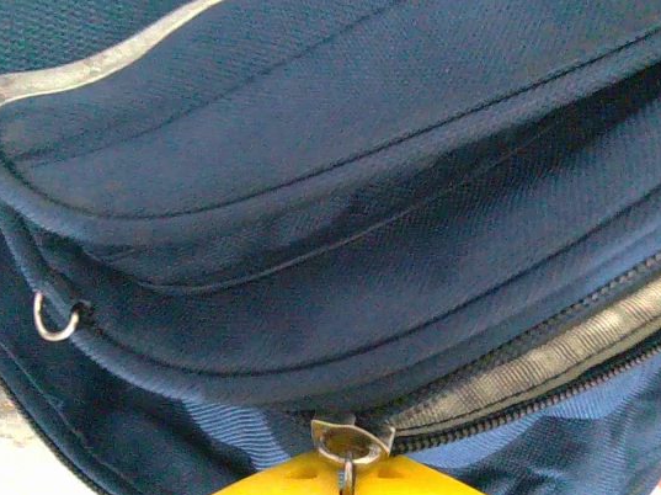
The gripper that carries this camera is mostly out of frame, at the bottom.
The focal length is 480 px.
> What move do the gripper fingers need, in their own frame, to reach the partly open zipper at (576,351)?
0.041 metres right, then 0.026 metres up, then 0.004 metres forward.
